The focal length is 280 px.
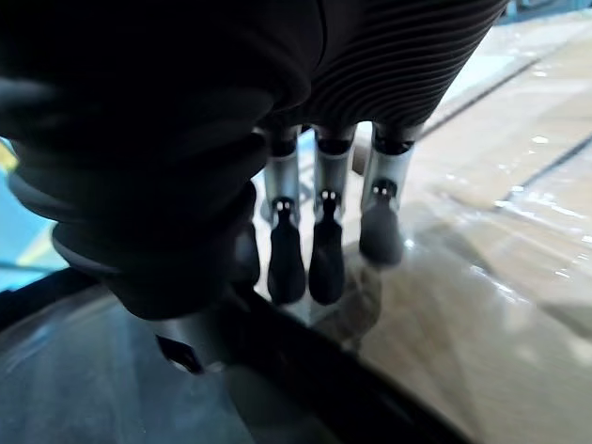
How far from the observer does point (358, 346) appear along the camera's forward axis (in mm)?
114

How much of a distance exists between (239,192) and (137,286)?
0.108 feet

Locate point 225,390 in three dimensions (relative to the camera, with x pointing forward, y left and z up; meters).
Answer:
(0.115, 0.030, -0.071)

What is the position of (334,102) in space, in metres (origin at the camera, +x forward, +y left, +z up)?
(0.083, -0.011, 0.034)

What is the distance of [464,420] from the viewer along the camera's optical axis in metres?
0.082

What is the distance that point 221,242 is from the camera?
69 millimetres

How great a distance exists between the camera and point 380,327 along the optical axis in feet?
0.385

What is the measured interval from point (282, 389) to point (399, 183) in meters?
0.090

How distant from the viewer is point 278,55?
0.176 feet

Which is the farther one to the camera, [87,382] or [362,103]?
[87,382]

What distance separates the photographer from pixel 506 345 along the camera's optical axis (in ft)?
0.311

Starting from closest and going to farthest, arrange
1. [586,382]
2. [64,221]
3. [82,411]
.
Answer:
[64,221] < [586,382] < [82,411]

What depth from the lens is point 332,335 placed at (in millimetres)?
121

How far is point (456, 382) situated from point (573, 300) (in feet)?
0.166

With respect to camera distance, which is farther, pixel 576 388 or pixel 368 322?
pixel 368 322

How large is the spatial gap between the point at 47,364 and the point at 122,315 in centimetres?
4.5

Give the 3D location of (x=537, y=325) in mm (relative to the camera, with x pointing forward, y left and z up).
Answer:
(96, -82, -35)

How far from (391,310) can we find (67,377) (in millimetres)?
165

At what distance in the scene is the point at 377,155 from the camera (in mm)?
118

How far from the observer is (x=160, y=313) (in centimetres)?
7.1

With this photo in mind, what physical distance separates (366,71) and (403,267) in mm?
96

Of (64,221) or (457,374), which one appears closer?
(64,221)

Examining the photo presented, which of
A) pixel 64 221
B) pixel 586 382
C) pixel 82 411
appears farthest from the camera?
pixel 82 411
